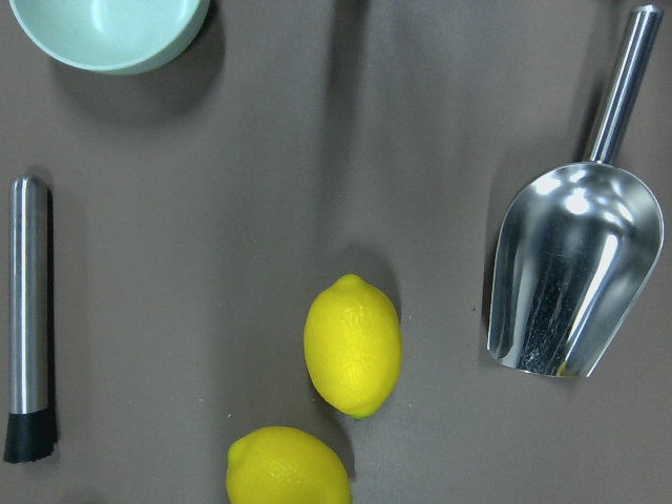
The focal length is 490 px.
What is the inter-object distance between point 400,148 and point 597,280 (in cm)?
15.8

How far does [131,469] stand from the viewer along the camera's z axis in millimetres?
370

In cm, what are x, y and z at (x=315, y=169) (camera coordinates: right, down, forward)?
(-1.6, -5.9, 35.5)

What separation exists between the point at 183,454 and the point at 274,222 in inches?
7.42

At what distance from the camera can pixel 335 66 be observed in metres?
0.35

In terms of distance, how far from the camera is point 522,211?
0.31m

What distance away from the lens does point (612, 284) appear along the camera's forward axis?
30.9 cm

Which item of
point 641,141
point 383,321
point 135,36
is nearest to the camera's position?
point 383,321

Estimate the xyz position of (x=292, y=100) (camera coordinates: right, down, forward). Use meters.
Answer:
(-0.033, -0.110, 0.355)

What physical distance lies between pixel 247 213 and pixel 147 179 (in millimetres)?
80

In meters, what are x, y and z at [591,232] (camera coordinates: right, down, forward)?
(0.161, -0.011, 0.308)

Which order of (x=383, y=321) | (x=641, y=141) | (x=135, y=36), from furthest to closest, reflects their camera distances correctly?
(x=135, y=36), (x=641, y=141), (x=383, y=321)

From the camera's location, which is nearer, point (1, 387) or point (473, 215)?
point (473, 215)

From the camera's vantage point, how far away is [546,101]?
1.118ft

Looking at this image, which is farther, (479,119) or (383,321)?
(479,119)

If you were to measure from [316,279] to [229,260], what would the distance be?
6.7cm

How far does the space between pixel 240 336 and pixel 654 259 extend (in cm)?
28.1

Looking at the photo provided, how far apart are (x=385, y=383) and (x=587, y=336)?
137 millimetres

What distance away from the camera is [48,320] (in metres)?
0.37

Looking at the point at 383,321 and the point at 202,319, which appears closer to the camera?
the point at 383,321

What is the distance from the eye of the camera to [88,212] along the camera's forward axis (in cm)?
36.8

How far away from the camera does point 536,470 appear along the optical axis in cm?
34.7

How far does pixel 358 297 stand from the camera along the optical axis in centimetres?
30.5
